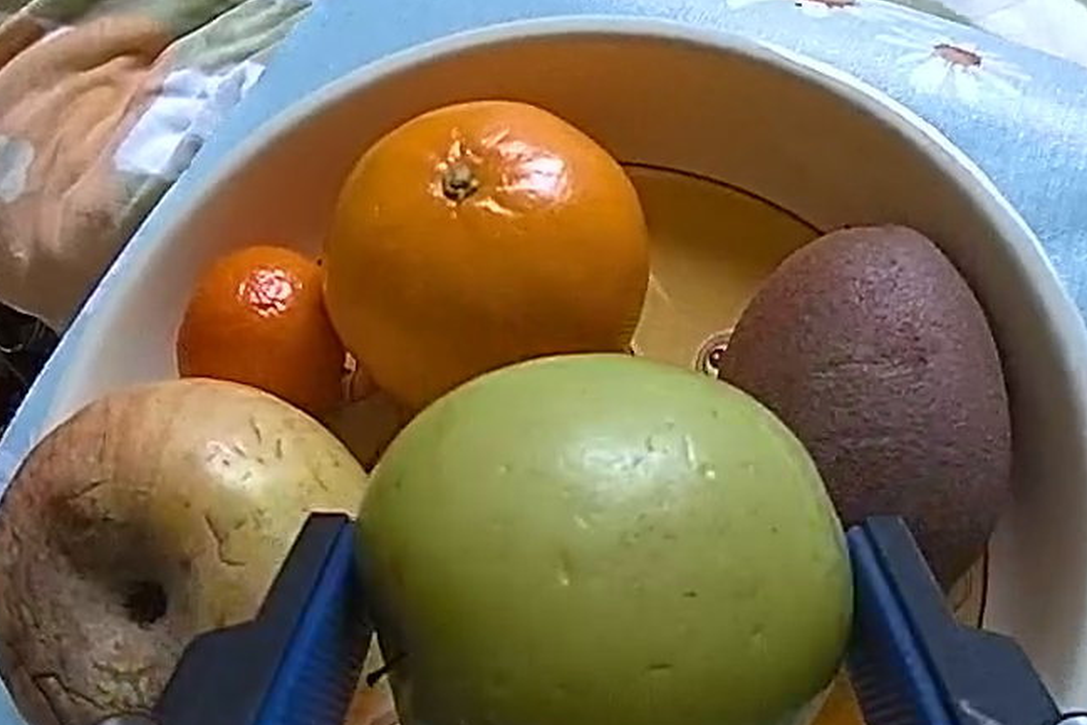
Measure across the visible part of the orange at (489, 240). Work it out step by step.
Physical size ≈ 5.8 cm
Edges: (325, 288), (638, 198)
Apparent size = sqrt((638 - 325)^2 + (288 - 198)^2) = 326 px
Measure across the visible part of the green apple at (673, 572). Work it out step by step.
Physical size ≈ 4.9 cm
Edges: (384, 650), (839, 528)
Apparent size = sqrt((839 - 384)^2 + (650 - 528)^2) = 471 px
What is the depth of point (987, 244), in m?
0.17
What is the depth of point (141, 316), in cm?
20.2
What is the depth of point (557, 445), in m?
0.10
